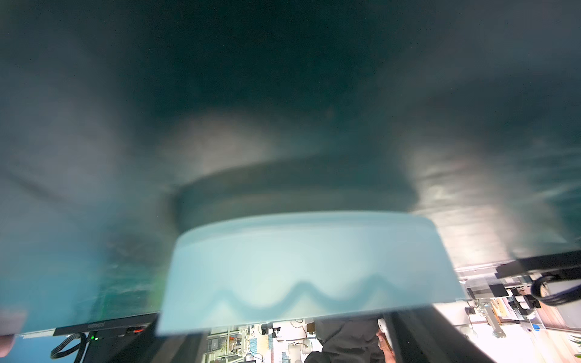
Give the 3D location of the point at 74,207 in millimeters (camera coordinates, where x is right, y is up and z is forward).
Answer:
(-49, -7, 47)

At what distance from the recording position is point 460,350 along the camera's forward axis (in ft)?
0.179

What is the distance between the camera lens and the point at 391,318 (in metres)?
0.079

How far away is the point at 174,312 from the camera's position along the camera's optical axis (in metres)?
0.052

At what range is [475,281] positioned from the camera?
0.713 feet

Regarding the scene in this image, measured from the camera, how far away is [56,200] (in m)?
0.044

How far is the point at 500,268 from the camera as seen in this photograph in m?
0.184

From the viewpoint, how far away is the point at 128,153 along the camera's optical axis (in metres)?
0.035

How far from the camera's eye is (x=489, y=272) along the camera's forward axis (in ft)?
0.636

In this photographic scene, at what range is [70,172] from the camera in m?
0.037
